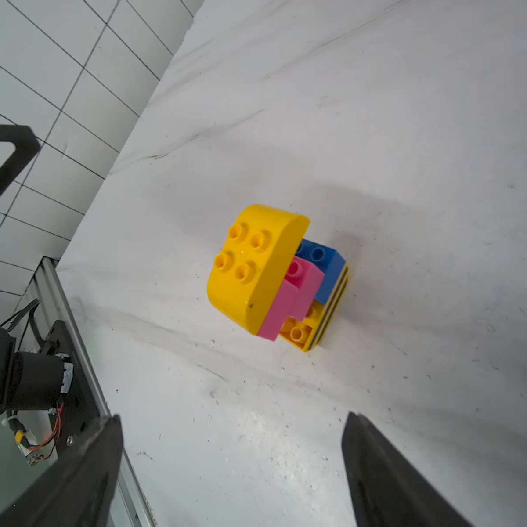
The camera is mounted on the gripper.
Robot, how far up or down in your own frame do you need to shift to line up with the blue brick?
Answer: Up by 9 millimeters
How far forward along the gripper's axis does the lego at (x=254, y=260) sit relative to the gripper's fingertips?
Answer: 73 millimeters
how far is the lego at (x=254, y=260) off the gripper centerline, left or right?
Answer: Right by 10 millimeters
What lateral offset separates the blue brick from the gripper's fingertips?
Answer: Right by 55 millimeters
In image space from the wrist cam, does the gripper go up or down toward the lego at (x=254, y=260)?
Answer: Up
